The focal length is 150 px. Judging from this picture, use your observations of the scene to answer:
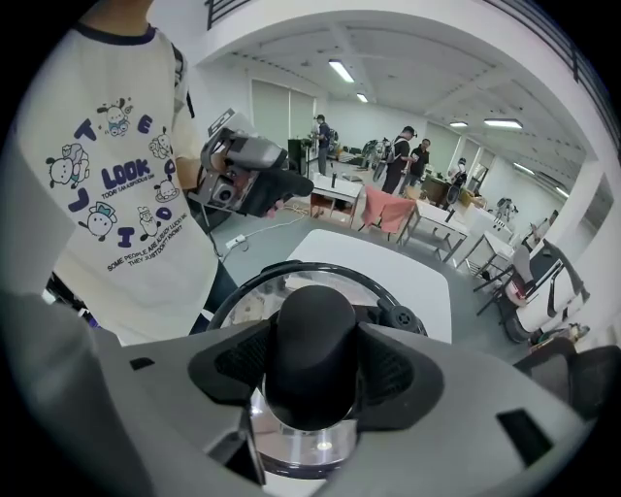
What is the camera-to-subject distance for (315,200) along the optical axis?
199.2 cm

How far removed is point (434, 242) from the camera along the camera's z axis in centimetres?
180.2

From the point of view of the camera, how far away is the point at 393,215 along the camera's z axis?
1.950 metres

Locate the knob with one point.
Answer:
[313,340]

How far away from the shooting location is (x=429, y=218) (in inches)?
60.73

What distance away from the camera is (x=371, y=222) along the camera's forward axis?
87.59 inches

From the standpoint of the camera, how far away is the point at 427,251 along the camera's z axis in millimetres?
2063

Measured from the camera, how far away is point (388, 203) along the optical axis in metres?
1.771
